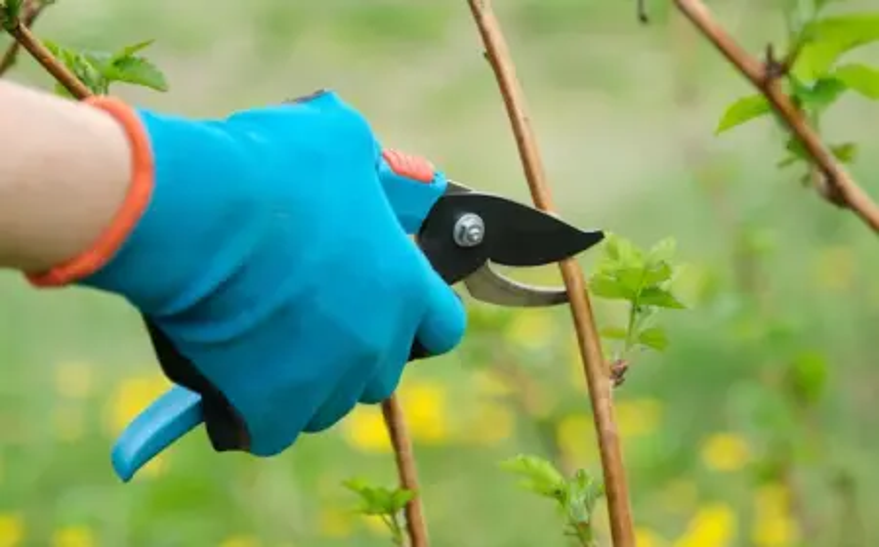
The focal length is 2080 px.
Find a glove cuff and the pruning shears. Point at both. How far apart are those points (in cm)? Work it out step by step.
Glove cuff: at (125, 208), depth ≈ 72.7 cm
Pruning shears: at (448, 249), depth ≈ 88.0 cm
Gap across the image ≈ 11.4 cm
Depth gap = 88.0 - 72.7 = 15.3 cm
Distance = √(gap across the image² + depth gap²) = √(11.4² + 15.3²) = 19.1 cm
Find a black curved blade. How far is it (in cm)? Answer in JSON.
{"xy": [502, 235], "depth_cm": 88.4}
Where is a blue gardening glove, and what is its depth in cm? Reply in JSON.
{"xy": [276, 264], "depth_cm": 76.9}
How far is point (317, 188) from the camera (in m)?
0.786
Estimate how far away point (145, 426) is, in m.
0.827
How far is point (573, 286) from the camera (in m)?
0.852
